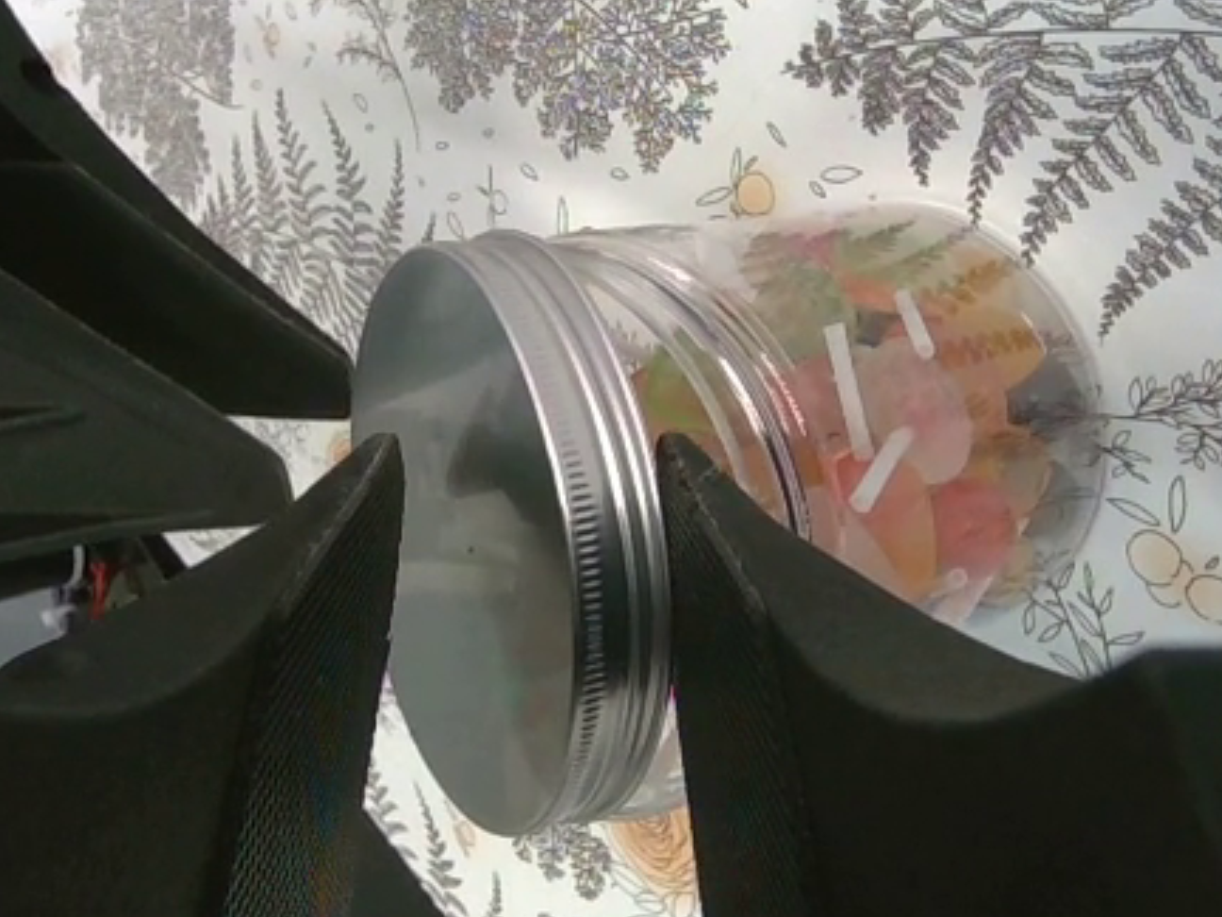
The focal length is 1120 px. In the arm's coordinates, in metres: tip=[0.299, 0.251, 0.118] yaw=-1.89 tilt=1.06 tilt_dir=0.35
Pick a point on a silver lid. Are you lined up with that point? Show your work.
Silver lid: at (530, 663)
Going straight down, the gripper lands at: (525, 458)
Offset right in the image ≈ 0.011 m
Offset up in the image ≈ -0.022 m
Image right, in the arm's axes = (cos(yaw), sin(yaw)) = (cos(-1.89), sin(-1.89)) = (-0.314, -0.949)
Image up, in the arm's axes = (-sin(yaw), cos(yaw)) = (0.949, -0.314)
Move = offset right · image right + offset up · image up = 0.011 · (-0.314, -0.949) + (-0.022) · (0.949, -0.314) = (-0.024, -0.004) m
Goal = tip + move = (0.299, 0.251) + (-0.024, -0.004) = (0.275, 0.247) m
Length of the move = √((-0.024)² + (-0.004)²) = 0.024 m
Lined up (within 0.02 m)? 0.024 ≥ 0.02, so no
